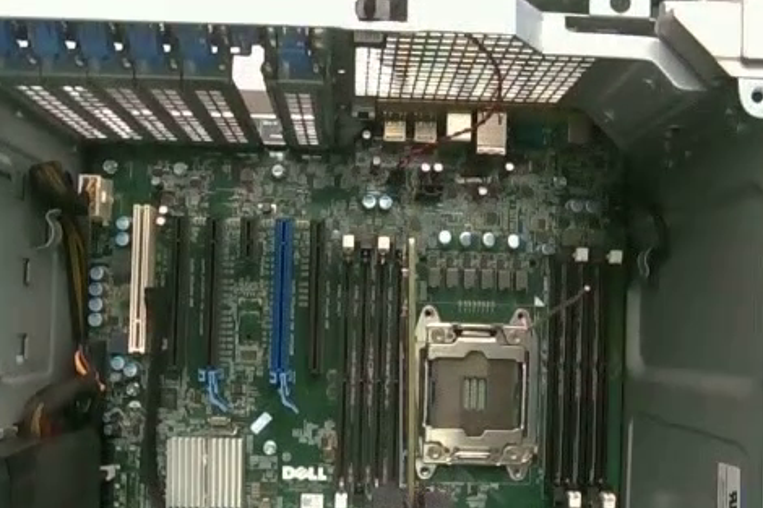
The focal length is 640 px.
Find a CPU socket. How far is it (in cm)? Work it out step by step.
Location: (476, 364)
Edge pixels: (476, 325), (476, 464)
Size in pixels = 464 − 325 = 139 px
Real size ≈ 8.3 cm
Depth = focal length × real size / size in pixels = 640 × 8.3 / 139 = 38.2 cm
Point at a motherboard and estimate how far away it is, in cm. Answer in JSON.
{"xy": [346, 299], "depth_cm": 38.3}
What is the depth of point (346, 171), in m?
0.386
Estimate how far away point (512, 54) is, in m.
0.292
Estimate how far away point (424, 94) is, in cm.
34.6
